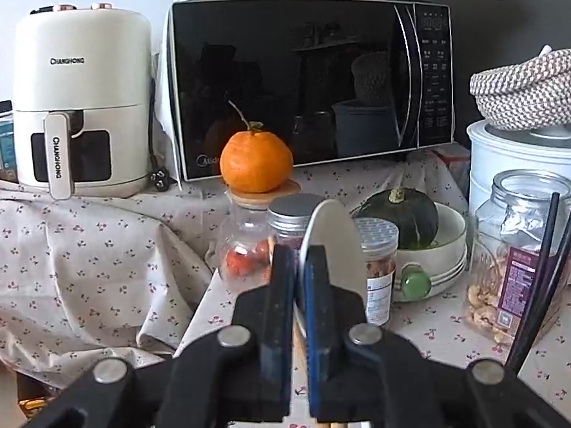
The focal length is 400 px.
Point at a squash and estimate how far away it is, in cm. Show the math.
Pixel: (410, 208)
Edges: (374, 194), (435, 236)
Span in pixels = √((435 − 374)² + (236 − 194)²) = 74 px
Physical span ≈ 8.9 cm
Depth = focal length × physical span ÷ span in pixels = 400 × 8.9 ÷ 74 = 48.1 cm
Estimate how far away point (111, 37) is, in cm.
51.2
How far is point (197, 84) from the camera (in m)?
0.50
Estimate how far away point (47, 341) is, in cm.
47.3
